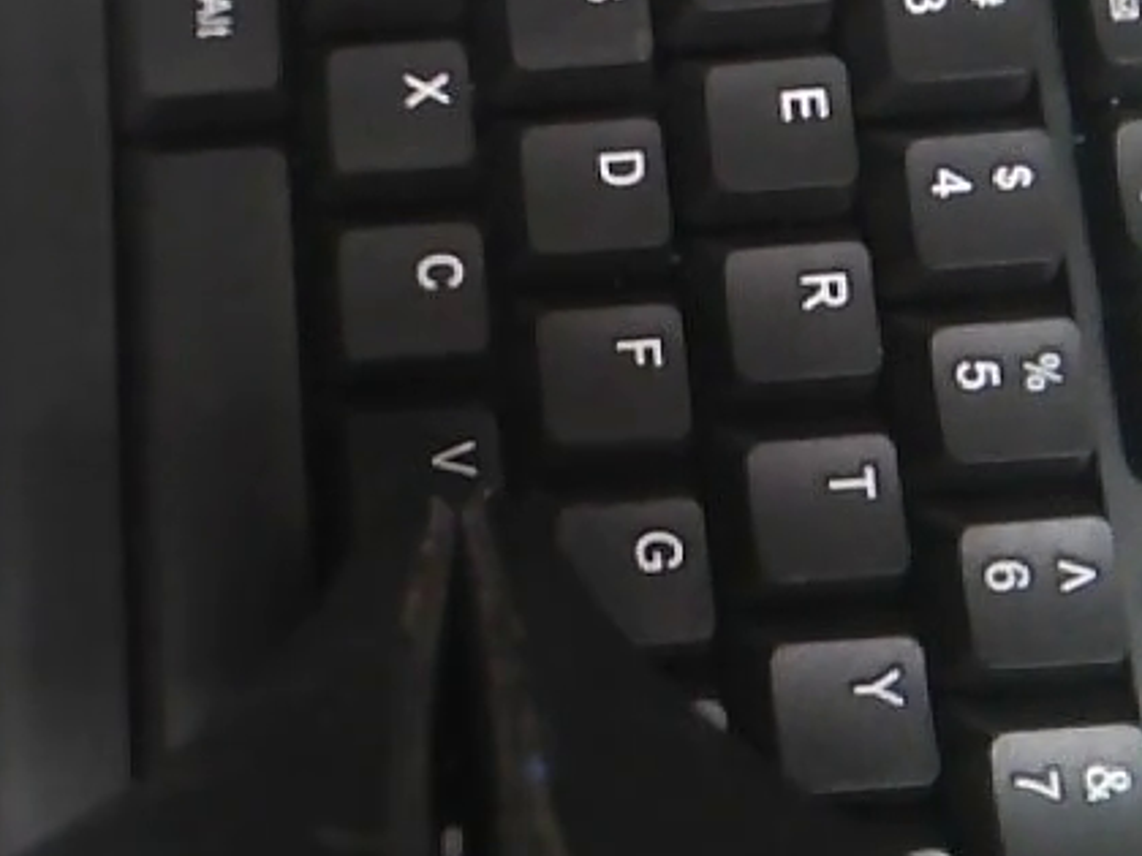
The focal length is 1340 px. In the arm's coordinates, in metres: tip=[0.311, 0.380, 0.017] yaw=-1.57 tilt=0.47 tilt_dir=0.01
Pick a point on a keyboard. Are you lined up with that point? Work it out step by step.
Keyboard: at (721, 126)
Going straight down, the gripper lands at: (453, 651)
Offset right in the image ≈ 0.026 m
Offset up in the image ≈ 0.052 m
Image right, in the arm's axes = (cos(yaw), sin(yaw)) = (cos(-1.57), sin(-1.57)) = (0.001, -1.000)
Image up, in the arm's axes = (-sin(yaw), cos(yaw)) = (1.000, 0.001)
Move = offset right × image right + offset up × image up = 0.026 × (0.001, -1.000) + 0.052 × (1.000, 0.001) = (0.052, -0.026) m
New position = tip + move = (0.311, 0.380) + (0.052, -0.026) = (0.363, 0.354) m
Length of the move = √(0.052² + (-0.026)²) = 0.058 m
Lined up (within 0.02 m)? 0.058 ≥ 0.02, so no
